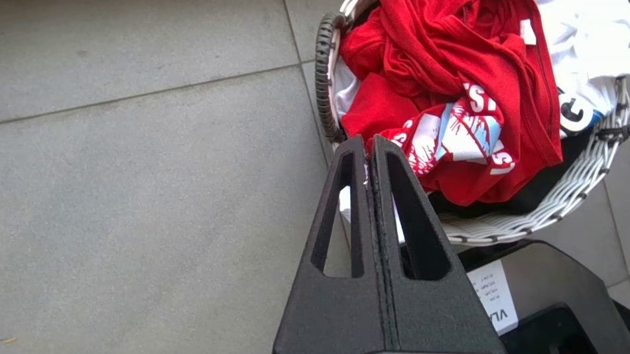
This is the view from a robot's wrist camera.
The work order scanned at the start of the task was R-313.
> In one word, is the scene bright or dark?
Bright
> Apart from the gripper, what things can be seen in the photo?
A wicker basket, red, white and black clothes, and a tiled floor
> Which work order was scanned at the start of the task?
Work order R-313
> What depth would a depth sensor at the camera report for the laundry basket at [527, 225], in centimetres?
49.9
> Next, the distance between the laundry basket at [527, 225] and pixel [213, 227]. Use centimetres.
48.0
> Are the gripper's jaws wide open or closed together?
The jaws are closed together, or very nearly so.
